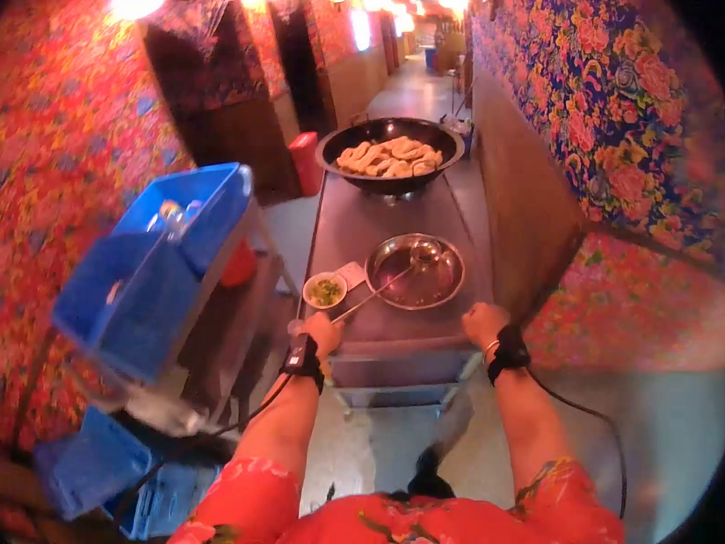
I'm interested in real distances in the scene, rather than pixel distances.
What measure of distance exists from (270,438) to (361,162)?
892 mm

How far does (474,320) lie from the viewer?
1.551 feet

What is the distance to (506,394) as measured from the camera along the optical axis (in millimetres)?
335

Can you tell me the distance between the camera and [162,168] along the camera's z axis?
104.4 cm

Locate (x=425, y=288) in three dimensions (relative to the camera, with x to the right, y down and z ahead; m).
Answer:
(0.169, 0.042, 0.729)

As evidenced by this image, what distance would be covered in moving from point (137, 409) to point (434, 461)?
130.6 cm

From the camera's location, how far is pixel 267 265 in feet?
4.089

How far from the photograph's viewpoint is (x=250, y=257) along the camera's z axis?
1.137 meters

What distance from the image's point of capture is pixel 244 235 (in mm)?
1094

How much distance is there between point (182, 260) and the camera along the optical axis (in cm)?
66.4

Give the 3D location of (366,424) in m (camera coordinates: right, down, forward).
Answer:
(0.030, 0.744, 1.219)

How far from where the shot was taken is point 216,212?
778 mm

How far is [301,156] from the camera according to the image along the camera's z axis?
211.0 centimetres

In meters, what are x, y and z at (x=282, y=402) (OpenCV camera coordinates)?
(-0.097, 0.162, 0.308)

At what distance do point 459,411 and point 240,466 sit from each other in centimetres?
130.0
